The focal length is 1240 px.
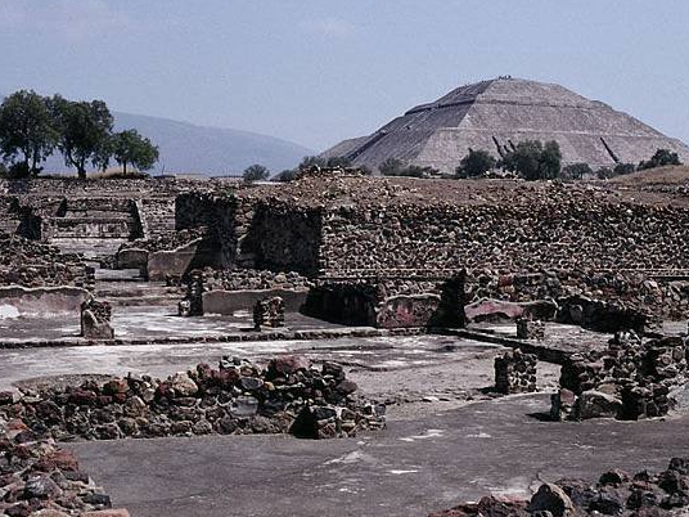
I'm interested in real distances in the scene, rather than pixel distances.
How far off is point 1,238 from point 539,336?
11.0 meters

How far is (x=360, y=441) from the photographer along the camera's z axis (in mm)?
10885

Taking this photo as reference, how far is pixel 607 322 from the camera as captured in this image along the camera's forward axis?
70.4ft

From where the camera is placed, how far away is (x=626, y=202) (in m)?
35.9

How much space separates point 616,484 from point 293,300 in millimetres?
16564

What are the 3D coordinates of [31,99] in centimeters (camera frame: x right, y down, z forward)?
(-1943, -986, 7727)

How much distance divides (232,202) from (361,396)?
23002 mm

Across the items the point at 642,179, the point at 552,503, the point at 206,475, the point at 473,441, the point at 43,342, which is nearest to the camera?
the point at 552,503

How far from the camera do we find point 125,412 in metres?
11.3

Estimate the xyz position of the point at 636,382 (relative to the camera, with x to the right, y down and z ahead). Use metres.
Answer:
(2.95, 1.25, 12.55)

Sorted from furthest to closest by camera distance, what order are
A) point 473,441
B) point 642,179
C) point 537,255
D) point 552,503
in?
point 642,179 → point 537,255 → point 473,441 → point 552,503

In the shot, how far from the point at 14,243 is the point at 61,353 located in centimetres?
633

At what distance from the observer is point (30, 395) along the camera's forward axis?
11.3 meters

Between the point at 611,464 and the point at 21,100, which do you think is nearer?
the point at 611,464

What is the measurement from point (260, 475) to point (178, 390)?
2.35m

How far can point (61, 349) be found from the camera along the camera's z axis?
738 inches

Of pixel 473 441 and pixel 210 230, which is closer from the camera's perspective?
pixel 473 441

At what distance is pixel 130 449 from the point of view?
10.5m

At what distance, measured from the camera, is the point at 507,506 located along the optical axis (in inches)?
275

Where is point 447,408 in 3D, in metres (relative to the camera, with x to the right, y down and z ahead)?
(1.12, 1.62, 13.47)

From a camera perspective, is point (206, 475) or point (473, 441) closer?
point (206, 475)

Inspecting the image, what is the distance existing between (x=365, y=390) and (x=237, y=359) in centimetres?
341

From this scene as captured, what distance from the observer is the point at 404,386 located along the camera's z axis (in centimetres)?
1566
